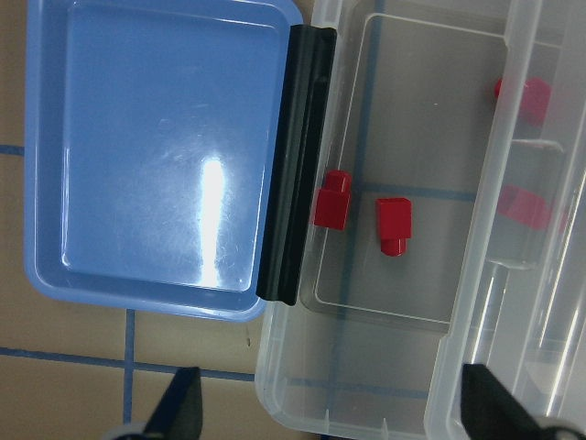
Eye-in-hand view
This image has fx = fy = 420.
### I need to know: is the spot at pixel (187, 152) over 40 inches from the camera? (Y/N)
N

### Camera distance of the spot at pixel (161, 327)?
19.1 inches

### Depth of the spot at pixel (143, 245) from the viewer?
18.3 inches

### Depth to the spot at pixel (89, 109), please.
17.3 inches

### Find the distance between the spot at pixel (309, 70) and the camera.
10.0 inches

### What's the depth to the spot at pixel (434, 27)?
16.4 inches

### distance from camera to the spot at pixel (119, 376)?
19.6 inches

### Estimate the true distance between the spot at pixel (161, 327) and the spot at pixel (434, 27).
16.9 inches

